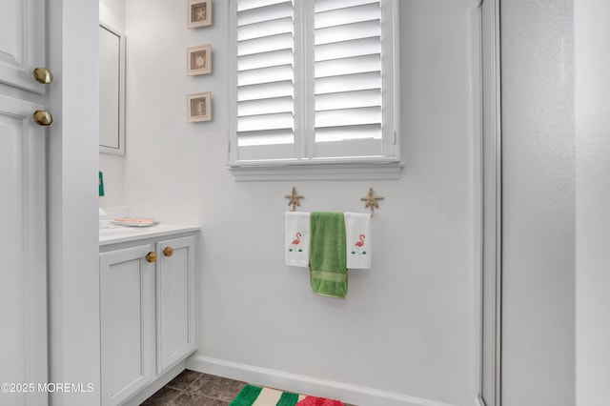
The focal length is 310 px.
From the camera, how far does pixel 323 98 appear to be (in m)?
1.46

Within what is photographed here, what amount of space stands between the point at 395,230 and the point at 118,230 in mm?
1328

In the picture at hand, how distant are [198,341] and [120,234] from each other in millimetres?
823

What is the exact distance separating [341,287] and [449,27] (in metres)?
1.25

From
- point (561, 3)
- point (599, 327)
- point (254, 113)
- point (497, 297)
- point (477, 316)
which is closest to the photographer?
point (599, 327)

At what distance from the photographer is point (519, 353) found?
839 millimetres

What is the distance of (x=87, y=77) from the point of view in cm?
97

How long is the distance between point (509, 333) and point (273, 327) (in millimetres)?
1090

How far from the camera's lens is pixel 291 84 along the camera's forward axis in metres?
1.50

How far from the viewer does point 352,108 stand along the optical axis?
1.41m

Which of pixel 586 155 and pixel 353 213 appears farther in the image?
pixel 353 213

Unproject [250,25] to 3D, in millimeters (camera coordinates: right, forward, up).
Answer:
(-275, 1559, 893)

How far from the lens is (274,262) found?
5.35ft

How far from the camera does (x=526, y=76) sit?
2.62 feet

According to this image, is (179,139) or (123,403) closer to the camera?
(123,403)

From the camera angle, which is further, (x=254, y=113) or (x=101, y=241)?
(x=254, y=113)

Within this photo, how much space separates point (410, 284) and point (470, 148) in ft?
2.16

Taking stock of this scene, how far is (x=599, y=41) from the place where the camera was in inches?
19.6

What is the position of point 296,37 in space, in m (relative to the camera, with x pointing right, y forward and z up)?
(-0.04, 1.49, 0.79)

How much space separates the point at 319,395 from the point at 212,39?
1959 millimetres

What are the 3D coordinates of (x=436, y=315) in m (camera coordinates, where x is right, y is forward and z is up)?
(0.59, 1.40, -0.51)

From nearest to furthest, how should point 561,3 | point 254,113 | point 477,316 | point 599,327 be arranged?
point 599,327 → point 561,3 → point 477,316 → point 254,113

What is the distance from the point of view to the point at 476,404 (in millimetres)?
1329
